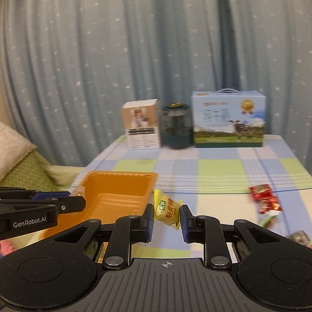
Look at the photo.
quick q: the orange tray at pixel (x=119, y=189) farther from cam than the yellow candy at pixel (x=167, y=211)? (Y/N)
Y.
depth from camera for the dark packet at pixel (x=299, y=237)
24.5 cm.
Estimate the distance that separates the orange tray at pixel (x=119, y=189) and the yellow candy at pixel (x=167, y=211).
38.1 cm.
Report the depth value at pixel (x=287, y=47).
53.9 cm.
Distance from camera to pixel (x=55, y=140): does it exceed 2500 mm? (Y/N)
N.
